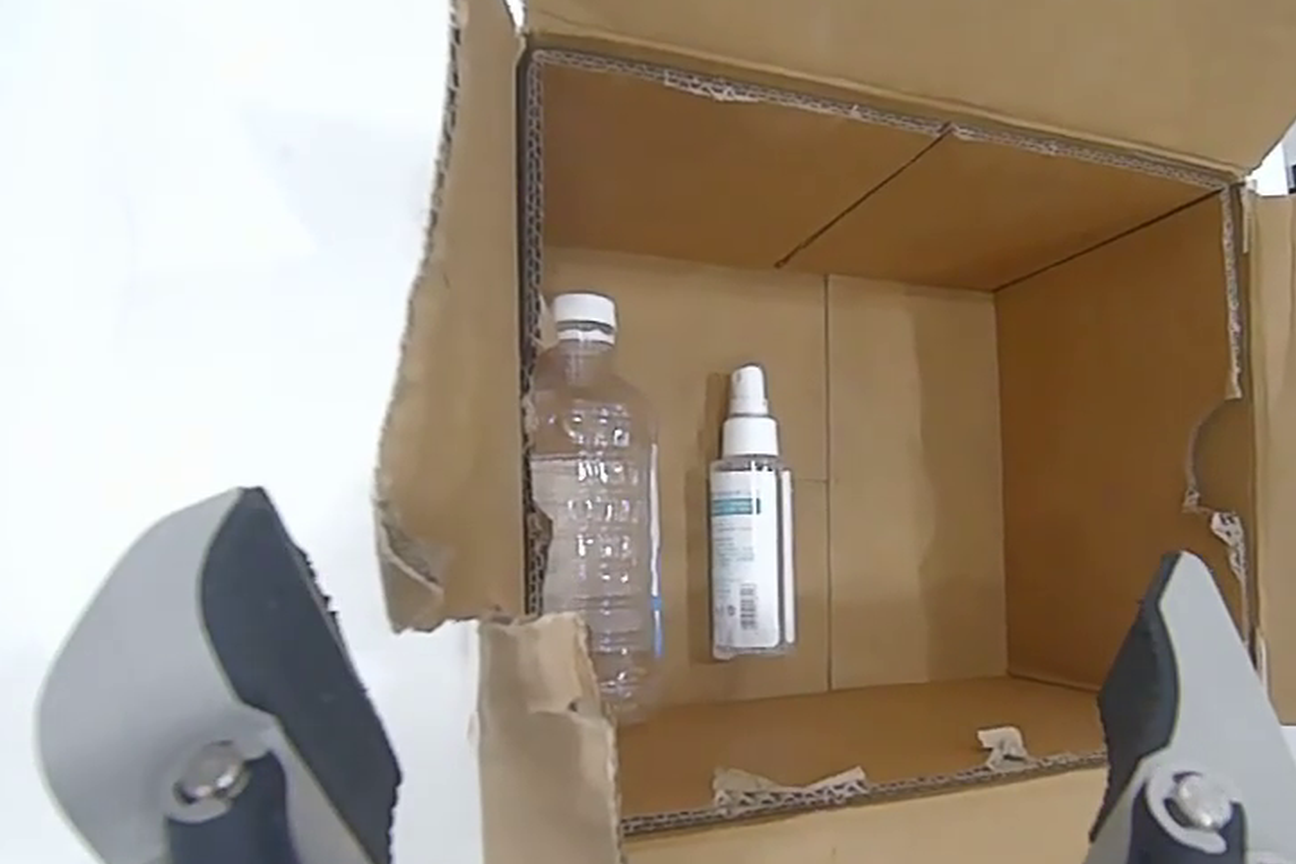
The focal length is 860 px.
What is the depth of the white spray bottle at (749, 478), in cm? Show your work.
Real size ~ 13.9 cm
Endpoints: (747, 364), (754, 655)
Apparent size = sqrt((754 - 747)**2 + (655 - 364)**2) = 291 px
Depth = focal length * real size / apparent size = 860 * 13.9 / 291 = 41.1 cm
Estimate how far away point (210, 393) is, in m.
0.352
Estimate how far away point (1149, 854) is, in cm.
8.4
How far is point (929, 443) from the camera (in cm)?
48.1
